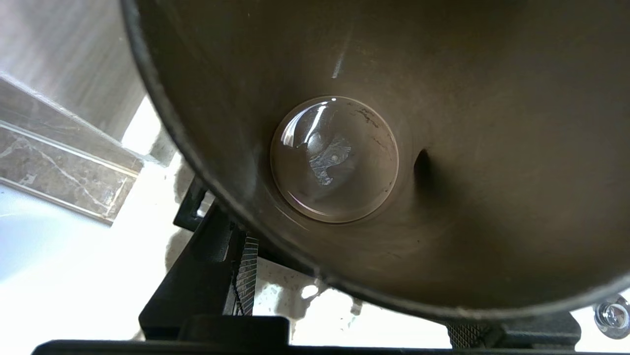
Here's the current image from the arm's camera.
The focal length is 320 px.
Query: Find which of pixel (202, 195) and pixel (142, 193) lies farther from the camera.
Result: Pixel (142, 193) is further away.
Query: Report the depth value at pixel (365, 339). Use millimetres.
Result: The depth is 233 mm.
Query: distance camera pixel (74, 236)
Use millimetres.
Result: Pixel (74, 236) sits about 398 mm away.
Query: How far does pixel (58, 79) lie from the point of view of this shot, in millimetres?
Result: 129 mm.
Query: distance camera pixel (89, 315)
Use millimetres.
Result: Pixel (89, 315) sits about 215 mm away.
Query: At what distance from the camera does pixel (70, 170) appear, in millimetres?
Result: 409 mm, roughly.
